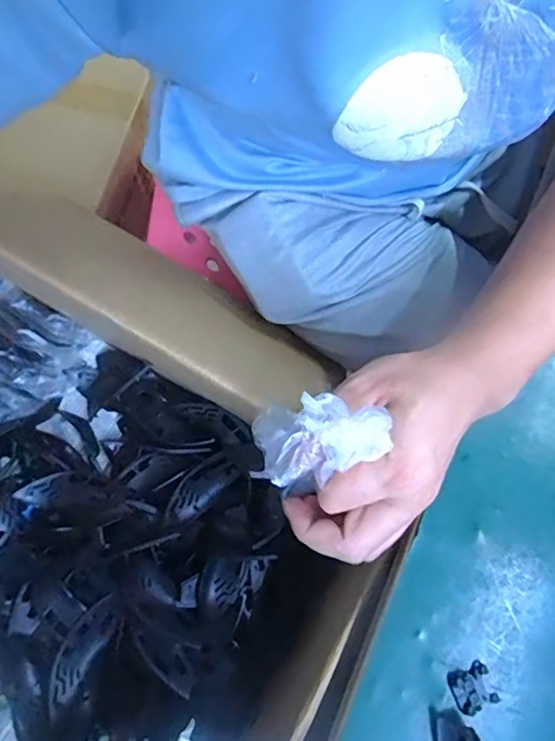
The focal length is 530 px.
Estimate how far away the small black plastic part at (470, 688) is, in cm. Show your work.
Edge pixels: (456, 668), (475, 714)
Actual span ≈ 3.0 cm
Span in pixels = √((475 - 456)² + (714 - 668)²) = 50 px
Distance from the camera = focal length · actual span / span in pixels = 530 · 3.0 / 50 = 31.8 cm
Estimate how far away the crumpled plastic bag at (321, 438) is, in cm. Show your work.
Edge pixels: (251, 476), (390, 415)
Actual span ≈ 8.5 cm
Span in pixels = √((390 - 251)² + (476 - 415)²) = 152 px
Distance from the camera = focal length · actual span / span in pixels = 530 · 8.5 / 152 = 29.6 cm
